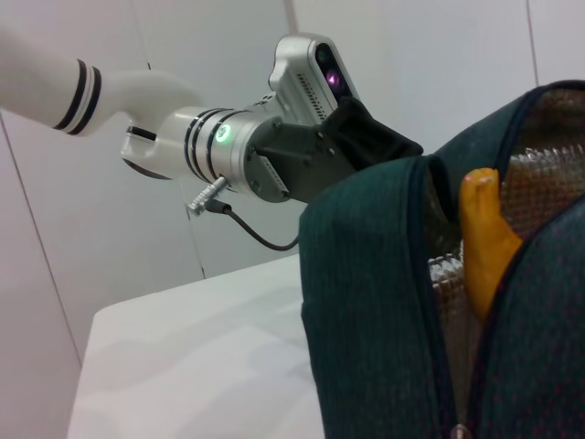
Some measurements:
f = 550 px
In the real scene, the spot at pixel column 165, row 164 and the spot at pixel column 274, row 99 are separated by 105 mm, point to point.
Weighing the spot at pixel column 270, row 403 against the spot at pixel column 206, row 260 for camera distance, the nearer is the spot at pixel column 270, row 403.
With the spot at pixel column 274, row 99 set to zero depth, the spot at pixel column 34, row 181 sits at 964 mm.
